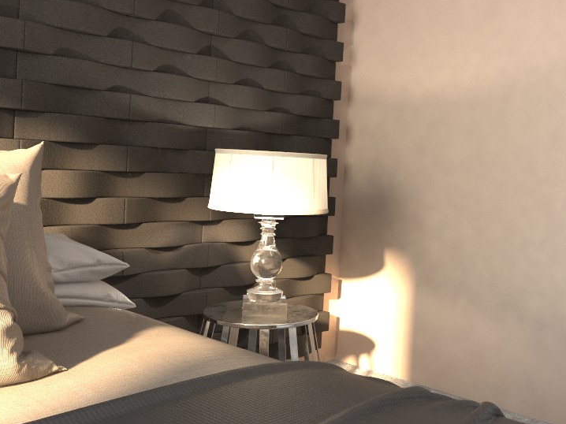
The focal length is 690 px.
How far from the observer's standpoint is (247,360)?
5.48 ft

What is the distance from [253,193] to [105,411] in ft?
4.55

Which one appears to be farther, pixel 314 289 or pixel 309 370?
pixel 314 289

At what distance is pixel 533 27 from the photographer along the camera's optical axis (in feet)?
9.56

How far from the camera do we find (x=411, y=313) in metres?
3.44

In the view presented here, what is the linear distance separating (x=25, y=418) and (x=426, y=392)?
0.74 metres

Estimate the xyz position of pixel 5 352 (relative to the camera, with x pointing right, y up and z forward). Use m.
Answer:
(-0.50, -0.26, 1.37)

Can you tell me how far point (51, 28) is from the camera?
252 cm

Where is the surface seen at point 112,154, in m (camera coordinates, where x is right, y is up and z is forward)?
(-0.63, 0.22, 2.71)

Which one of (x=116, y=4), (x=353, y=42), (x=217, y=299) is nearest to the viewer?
(x=116, y=4)

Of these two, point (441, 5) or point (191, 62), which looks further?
point (441, 5)

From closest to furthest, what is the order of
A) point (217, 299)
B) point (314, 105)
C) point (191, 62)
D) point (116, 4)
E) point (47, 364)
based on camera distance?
point (47, 364), point (116, 4), point (191, 62), point (217, 299), point (314, 105)

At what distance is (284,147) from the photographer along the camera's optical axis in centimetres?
335

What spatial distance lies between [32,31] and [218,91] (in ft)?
2.70

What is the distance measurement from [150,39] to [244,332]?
136 centimetres

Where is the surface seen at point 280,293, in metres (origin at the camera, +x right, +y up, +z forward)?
(-0.01, -0.32, 2.75)

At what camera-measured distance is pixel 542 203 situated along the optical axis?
2904mm

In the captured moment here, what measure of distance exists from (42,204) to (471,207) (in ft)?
5.94

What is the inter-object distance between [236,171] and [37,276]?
0.93m

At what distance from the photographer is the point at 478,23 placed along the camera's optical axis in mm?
3117

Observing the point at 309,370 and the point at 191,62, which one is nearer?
the point at 309,370

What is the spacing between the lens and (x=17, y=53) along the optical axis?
2.48 metres

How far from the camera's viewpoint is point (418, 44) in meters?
3.37
